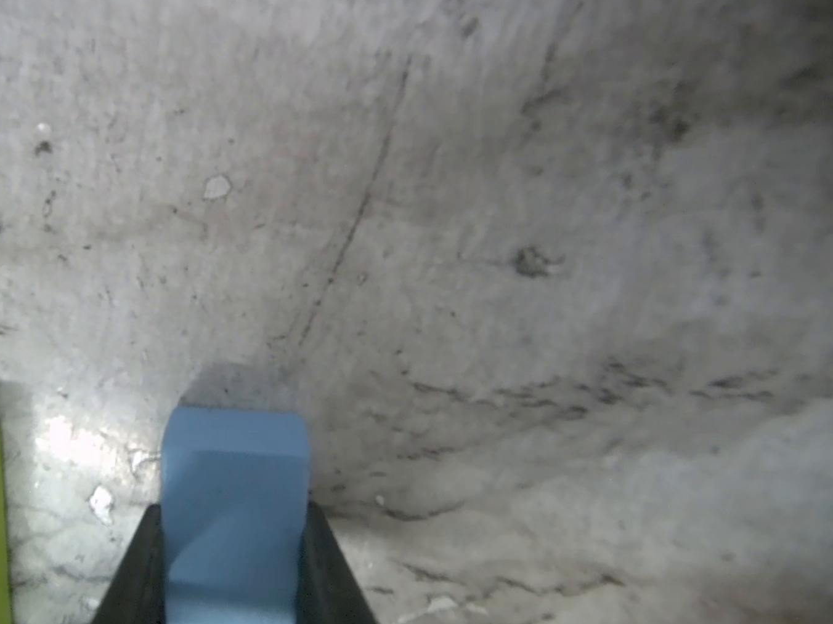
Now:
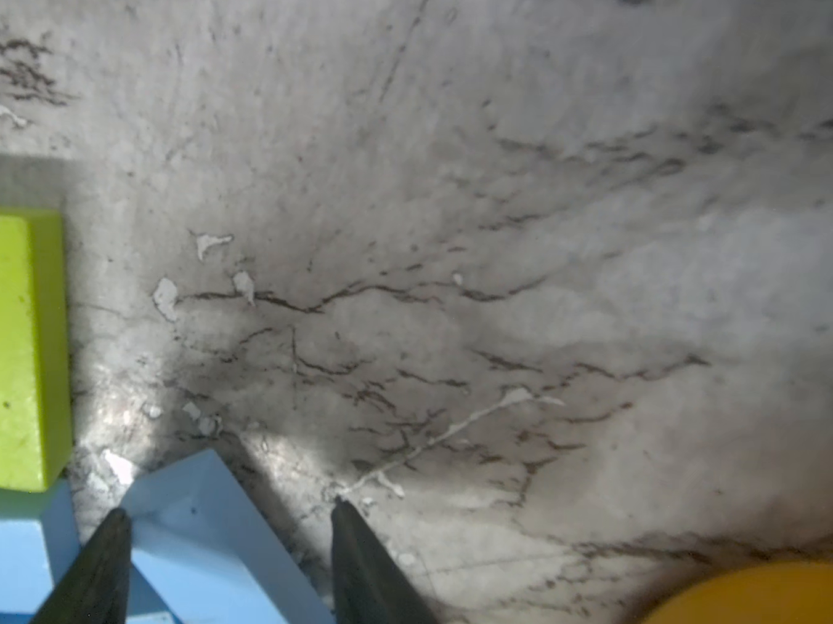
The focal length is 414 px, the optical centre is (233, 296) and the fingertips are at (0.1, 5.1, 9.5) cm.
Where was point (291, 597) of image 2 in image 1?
out of view
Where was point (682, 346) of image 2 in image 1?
[597, 567]
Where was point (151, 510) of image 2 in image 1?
out of view
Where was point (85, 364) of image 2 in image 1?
[24, 559]
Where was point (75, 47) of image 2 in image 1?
[11, 286]
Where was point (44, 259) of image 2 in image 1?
out of view
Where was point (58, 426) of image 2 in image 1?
out of view
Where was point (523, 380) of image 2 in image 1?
[447, 590]
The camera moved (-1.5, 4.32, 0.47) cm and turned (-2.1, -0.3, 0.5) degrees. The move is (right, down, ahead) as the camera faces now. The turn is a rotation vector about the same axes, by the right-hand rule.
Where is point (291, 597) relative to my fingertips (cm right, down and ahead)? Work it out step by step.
Match in image 1: out of view, so can't triangulate
Depth ~ 10.0 cm
Right of the camera ~ 1.4 cm
Down from the camera ~ 6.8 cm
From the fingertips = (right, down, depth) - fingertips = (1.4, 6.8, 10.0) - (0.1, 5.1, 9.5) = (1.3, 1.7, 0.5) cm
Between the fingers? maybe
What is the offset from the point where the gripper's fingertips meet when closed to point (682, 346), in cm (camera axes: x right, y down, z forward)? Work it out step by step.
Match in image 1: (597, 567)
Lens distortion: small
Corrected for the turn = (597, 567) rotated by (2.1, 0.3, -0.5) degrees = (595, 544)
Shift in y = 544 - 346 = 198 px
Pixels from centre = 544 - 296 = 248 px
Depth = (focal length * move down - pixels from centre * move ahead) / shift = (414 * 4.32 - 248 * 0.47) / 198 = (1788.48 - 116.56) / 198 = 1671.92 / 198 = 8.4 cm
Right of the camera = (x - centre x) * depth / focal length = (682 - 233) * 8.4 / 414 = 9.1 cm
Down from the camera = (y - centre y) * depth / focal length = (346 - 296) * 8.4 / 414 = 1.0 cm
From the fingertips = (right, down, depth) - fingertips = (9.1, 1.0, 8.4) - (0.1, 5.1, 9.5) = (9.0, -4.1, -1.1) cm
Between the fingers? no
